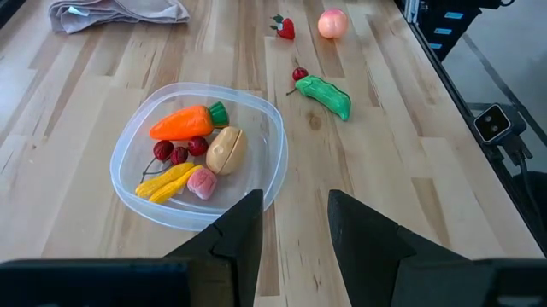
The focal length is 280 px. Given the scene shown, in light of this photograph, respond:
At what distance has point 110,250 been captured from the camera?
26.7 centimetres

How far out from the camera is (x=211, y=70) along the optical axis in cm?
43.8

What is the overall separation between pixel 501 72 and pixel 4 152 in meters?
2.89

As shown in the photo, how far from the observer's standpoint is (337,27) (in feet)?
1.68

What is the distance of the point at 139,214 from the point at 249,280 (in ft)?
0.83

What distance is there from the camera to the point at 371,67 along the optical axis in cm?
49.7

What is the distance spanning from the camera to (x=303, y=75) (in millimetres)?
443

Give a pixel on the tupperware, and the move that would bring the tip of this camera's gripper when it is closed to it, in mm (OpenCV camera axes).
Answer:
(275, 136), offset (-10, -47, 263)

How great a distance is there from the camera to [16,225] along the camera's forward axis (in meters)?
0.27

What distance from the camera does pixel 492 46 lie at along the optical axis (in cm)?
232.5

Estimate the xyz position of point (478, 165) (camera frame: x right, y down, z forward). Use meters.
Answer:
(0.290, 0.013, 0.392)

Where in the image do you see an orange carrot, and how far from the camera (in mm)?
(185, 122), 318 mm

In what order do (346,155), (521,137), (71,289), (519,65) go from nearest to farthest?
(71,289)
(346,155)
(521,137)
(519,65)

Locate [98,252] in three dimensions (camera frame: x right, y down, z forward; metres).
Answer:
(-0.170, 0.093, 0.264)

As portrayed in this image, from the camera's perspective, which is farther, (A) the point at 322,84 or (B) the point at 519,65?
(B) the point at 519,65

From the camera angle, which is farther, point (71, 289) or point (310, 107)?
point (310, 107)

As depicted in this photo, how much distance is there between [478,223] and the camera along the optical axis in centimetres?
33.8

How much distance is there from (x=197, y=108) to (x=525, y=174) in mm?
435

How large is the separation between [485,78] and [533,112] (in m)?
0.42
